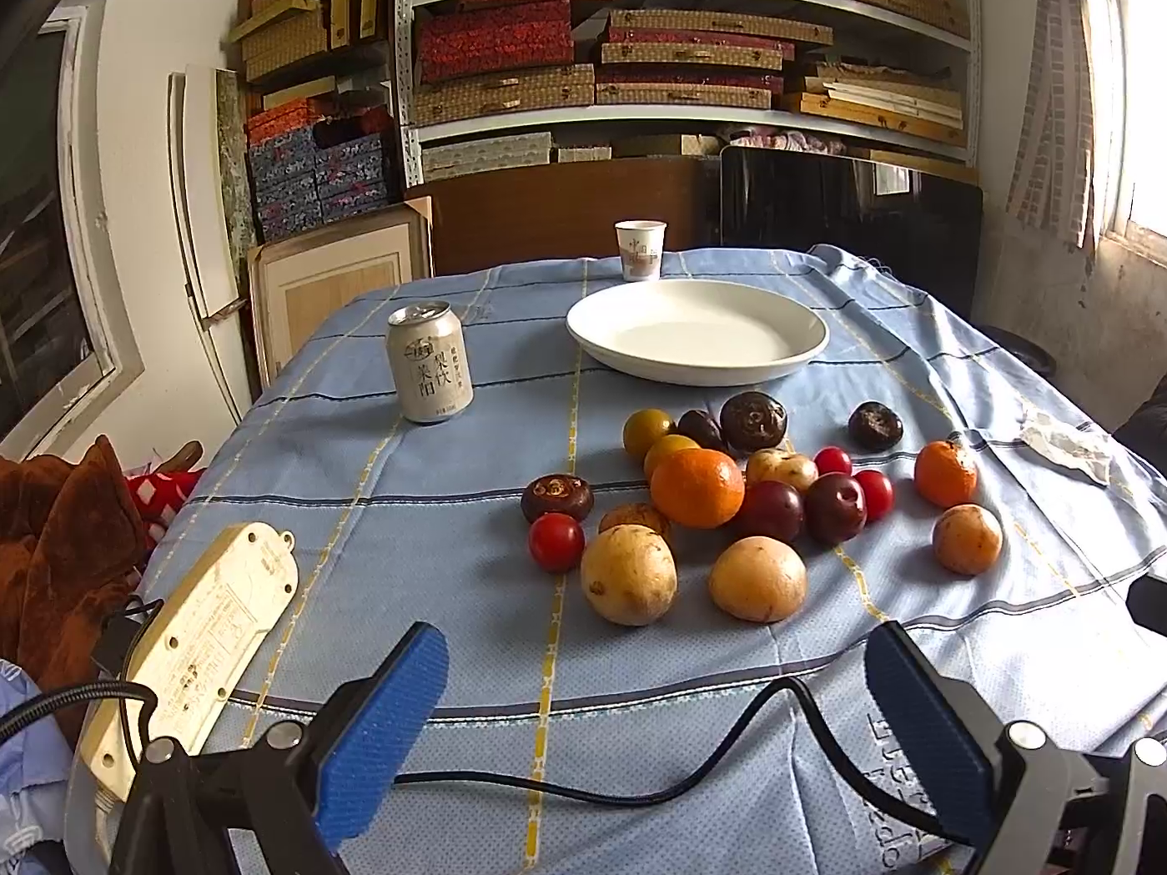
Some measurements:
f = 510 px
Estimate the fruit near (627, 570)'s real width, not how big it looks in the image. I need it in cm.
Roughly 4.2 cm
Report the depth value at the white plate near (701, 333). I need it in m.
Roughly 0.522 m
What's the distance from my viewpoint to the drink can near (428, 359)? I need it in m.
Roughly 0.360 m
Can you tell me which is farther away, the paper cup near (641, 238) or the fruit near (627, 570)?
The paper cup
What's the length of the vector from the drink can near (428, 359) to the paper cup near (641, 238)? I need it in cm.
Roughly 41.2 cm
